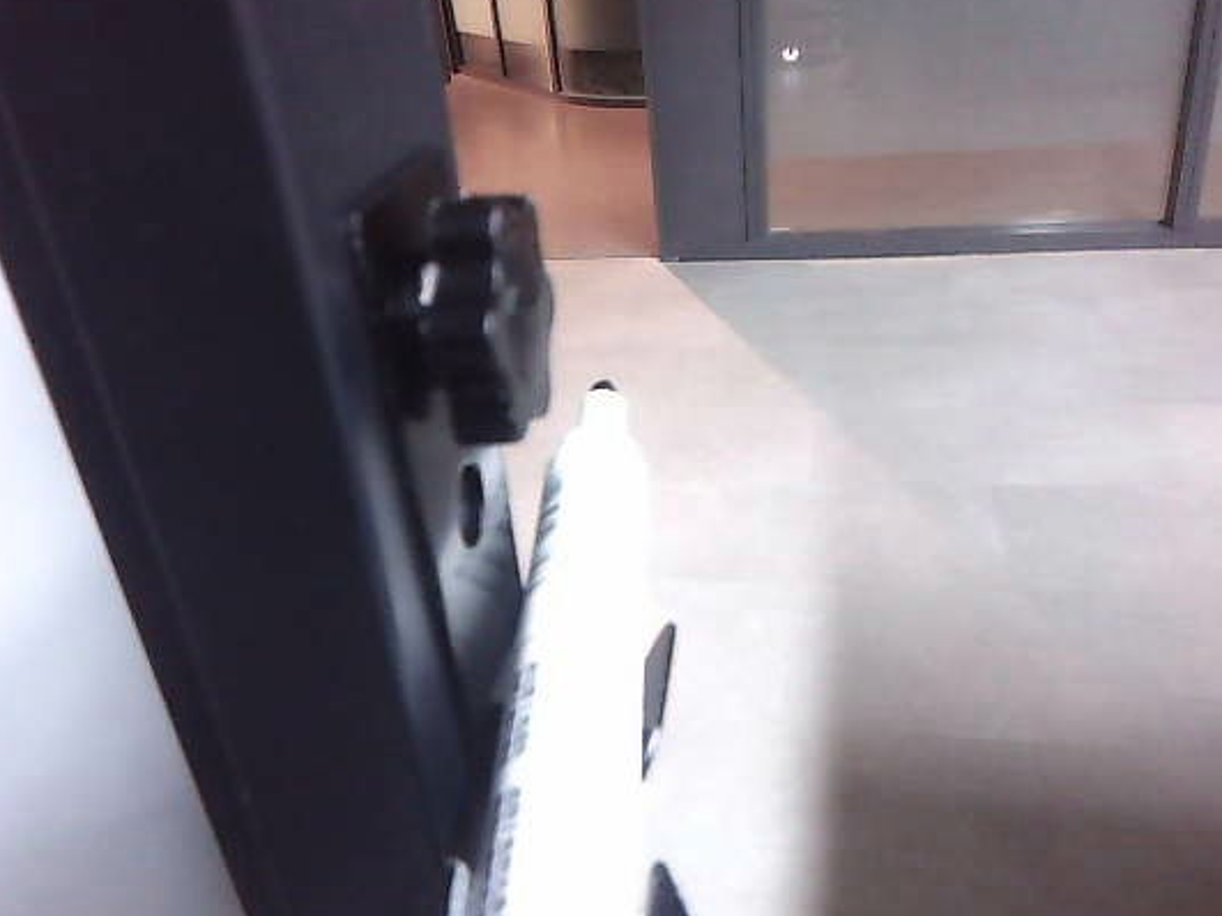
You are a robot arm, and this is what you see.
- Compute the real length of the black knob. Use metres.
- 0.023 meters.
